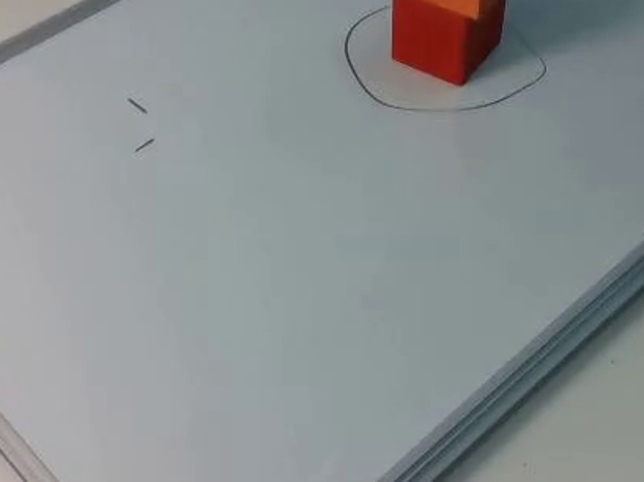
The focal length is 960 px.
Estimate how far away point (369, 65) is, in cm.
58.9
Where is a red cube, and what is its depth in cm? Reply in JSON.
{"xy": [444, 43], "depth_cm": 55.5}
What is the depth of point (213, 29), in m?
0.618
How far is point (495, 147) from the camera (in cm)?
54.4
